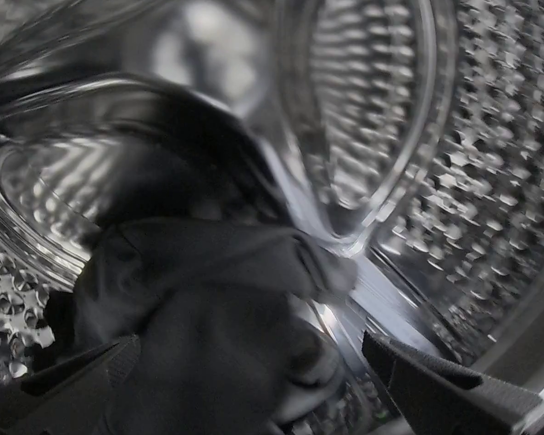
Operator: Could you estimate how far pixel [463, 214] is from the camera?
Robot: 0.238 m
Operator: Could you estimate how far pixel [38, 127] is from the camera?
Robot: 0.129 m
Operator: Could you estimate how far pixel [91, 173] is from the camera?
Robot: 0.162 m
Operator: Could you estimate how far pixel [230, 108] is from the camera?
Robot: 0.158 m
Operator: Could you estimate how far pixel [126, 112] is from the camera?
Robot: 0.143 m
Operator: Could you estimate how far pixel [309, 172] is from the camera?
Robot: 0.215 m
